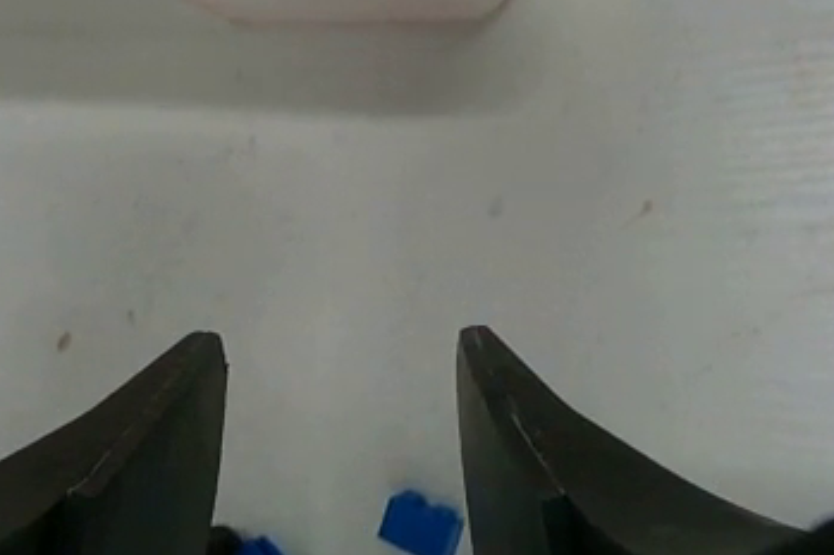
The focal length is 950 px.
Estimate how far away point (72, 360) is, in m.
0.26
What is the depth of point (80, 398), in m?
0.26
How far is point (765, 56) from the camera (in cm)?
18.8
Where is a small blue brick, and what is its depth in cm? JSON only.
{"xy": [424, 529], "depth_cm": 20.2}
